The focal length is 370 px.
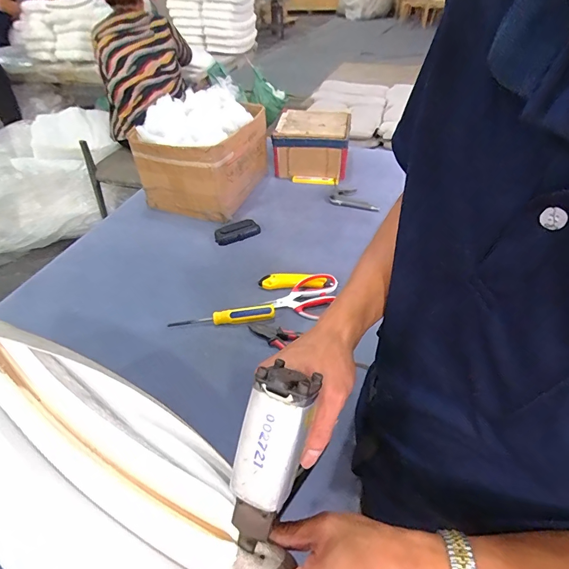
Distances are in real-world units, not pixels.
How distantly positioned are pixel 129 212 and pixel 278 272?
49.7cm

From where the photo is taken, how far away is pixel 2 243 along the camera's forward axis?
2.05 metres

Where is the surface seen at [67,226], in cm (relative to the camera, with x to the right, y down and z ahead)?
(-126.1, -33.4, 215.5)

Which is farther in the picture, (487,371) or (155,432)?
(155,432)

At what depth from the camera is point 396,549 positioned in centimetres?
26.3

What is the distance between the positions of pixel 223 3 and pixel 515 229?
8.679 feet

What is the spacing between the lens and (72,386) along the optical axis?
0.37 meters

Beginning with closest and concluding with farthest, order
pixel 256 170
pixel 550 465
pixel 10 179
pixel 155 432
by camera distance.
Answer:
pixel 550 465 < pixel 155 432 < pixel 256 170 < pixel 10 179

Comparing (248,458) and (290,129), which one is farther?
(290,129)

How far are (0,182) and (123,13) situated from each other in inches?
45.92

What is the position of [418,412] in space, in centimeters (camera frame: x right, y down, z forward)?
(11.7, 11.1, 32.4)

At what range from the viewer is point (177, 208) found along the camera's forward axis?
982 millimetres

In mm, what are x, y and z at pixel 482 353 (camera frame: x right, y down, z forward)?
(132, 46, 249)

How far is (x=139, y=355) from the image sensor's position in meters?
0.66

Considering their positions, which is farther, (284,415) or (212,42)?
(212,42)

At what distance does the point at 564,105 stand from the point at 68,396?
426 mm

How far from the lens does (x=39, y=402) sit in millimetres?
359

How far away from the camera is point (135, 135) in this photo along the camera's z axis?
0.89 meters

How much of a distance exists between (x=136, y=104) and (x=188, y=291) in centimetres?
152.7

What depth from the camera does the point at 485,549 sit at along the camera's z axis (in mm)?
260

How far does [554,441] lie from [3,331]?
17.96 inches

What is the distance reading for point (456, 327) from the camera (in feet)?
0.88

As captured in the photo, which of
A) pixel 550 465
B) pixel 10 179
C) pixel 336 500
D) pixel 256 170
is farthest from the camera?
pixel 10 179
